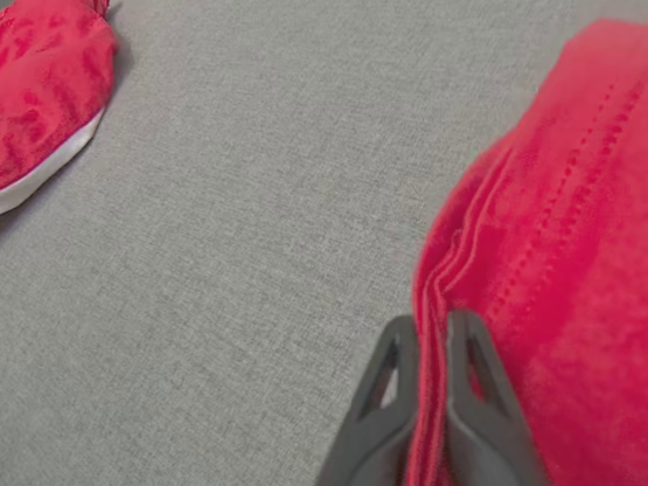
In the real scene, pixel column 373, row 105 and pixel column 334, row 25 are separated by 6.9 centimetres, point to point.
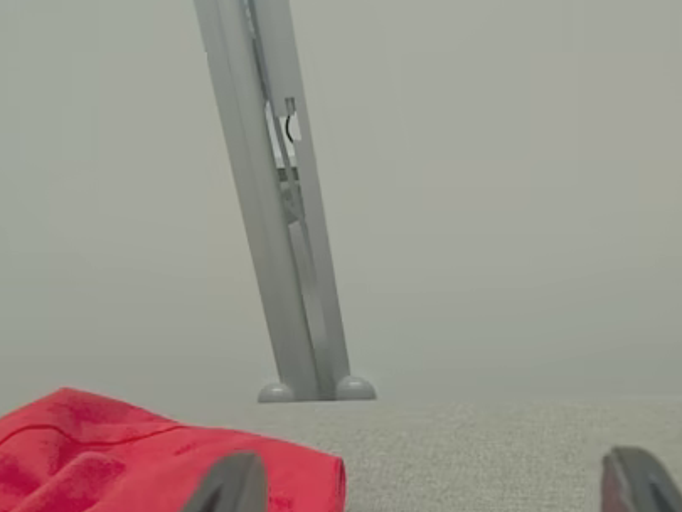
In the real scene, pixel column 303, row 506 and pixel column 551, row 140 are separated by 47.0 centimetres, point to point.
